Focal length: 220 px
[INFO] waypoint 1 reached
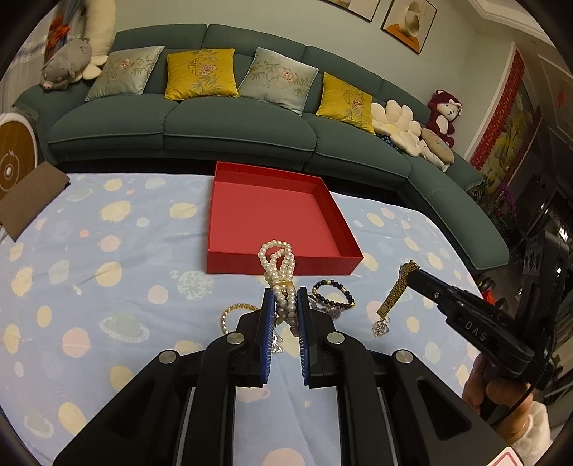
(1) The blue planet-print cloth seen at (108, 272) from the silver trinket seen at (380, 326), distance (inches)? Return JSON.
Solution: {"result_in": 16.6}
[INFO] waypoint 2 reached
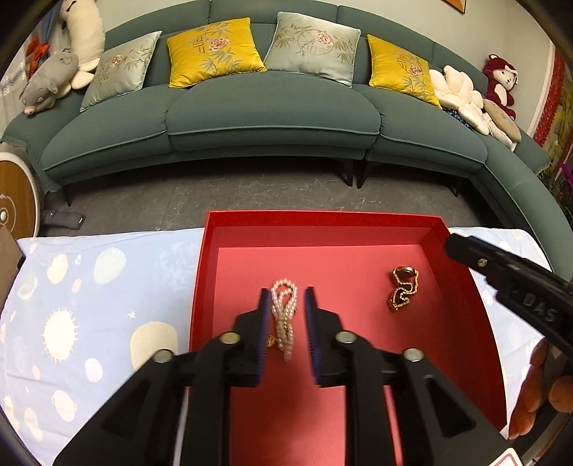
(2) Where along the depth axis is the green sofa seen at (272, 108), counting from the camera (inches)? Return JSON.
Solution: {"result_in": 22.6}
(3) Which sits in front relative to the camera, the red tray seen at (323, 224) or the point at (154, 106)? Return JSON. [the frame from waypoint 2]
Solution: {"result": "red tray seen at (323, 224)"}
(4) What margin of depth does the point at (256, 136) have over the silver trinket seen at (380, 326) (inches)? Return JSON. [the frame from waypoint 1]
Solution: {"result_in": 22.2}
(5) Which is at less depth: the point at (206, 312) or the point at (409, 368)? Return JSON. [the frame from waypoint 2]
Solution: {"result": "point at (409, 368)"}
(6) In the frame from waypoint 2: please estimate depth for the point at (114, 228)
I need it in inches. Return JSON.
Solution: {"result_in": 26.9}
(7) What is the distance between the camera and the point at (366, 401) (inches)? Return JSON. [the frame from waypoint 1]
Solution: {"result_in": 1.7}
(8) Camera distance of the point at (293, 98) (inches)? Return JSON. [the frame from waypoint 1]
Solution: {"result_in": 43.9}
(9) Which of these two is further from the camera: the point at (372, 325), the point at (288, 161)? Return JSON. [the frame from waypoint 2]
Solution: {"result": "point at (288, 161)"}
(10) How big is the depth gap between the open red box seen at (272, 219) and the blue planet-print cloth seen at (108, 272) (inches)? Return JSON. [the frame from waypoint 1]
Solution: {"result_in": 7.3}
